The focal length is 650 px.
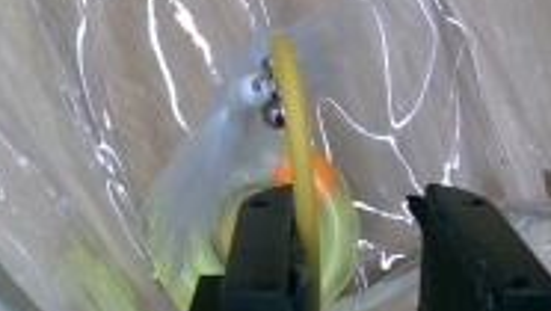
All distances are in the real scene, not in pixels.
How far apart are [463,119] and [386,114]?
0.041 m

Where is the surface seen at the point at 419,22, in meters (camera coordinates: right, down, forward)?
(0.073, -0.067, 0.325)

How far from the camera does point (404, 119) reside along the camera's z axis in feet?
1.060

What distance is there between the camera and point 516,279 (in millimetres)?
76

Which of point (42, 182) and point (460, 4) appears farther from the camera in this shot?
point (460, 4)

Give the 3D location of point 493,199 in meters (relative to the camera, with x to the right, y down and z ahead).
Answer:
(0.113, 0.023, 0.328)

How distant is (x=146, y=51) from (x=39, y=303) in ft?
0.421

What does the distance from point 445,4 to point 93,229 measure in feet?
0.675

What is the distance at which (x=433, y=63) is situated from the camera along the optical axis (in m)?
0.325

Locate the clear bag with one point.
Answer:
[170, 1]

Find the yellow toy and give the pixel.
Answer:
[309, 229]

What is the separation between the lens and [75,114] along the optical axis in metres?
0.308

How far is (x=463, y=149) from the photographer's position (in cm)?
32.6

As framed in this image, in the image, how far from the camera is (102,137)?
1.012ft

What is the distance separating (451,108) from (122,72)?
0.163 m

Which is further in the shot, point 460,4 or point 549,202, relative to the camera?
point 460,4

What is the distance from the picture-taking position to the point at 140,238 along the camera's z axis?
1.014 ft

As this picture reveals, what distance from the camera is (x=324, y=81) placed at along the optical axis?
12.56 inches
